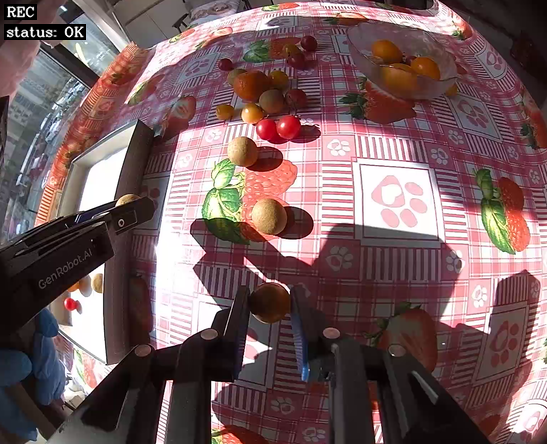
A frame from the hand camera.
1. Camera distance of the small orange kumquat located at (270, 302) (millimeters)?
111
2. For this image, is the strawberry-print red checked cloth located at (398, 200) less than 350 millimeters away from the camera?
yes
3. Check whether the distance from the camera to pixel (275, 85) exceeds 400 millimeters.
no
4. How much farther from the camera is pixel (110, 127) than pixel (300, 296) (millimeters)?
208
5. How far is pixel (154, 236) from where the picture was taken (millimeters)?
203
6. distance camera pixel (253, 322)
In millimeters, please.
156
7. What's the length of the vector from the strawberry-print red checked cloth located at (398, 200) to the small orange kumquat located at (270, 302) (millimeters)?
125
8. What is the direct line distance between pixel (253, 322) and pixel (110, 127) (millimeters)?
431
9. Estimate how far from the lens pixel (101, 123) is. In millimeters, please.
330
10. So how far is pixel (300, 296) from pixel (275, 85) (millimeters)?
211
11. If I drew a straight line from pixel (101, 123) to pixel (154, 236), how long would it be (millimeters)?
362
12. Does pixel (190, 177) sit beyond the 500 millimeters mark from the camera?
no
